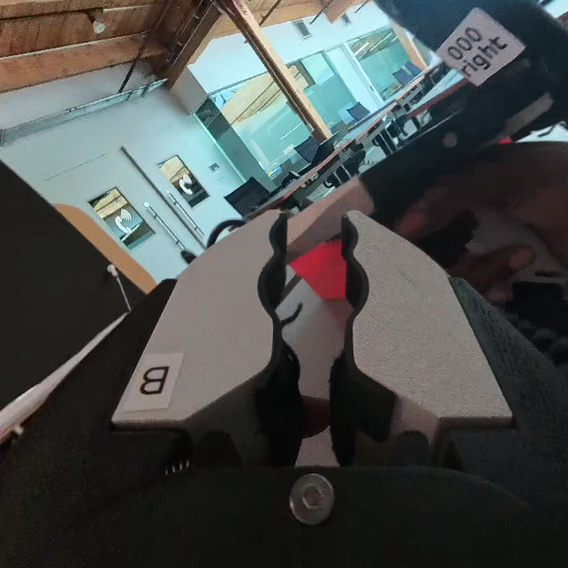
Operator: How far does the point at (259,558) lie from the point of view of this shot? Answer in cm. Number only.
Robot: 4.9
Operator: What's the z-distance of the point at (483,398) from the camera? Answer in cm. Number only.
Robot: 6.6
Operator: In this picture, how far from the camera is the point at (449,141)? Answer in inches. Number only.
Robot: 5.2
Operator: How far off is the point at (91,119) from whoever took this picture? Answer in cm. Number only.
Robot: 494.8
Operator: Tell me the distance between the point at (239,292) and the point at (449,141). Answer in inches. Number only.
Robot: 4.0
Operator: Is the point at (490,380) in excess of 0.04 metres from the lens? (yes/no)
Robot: Yes
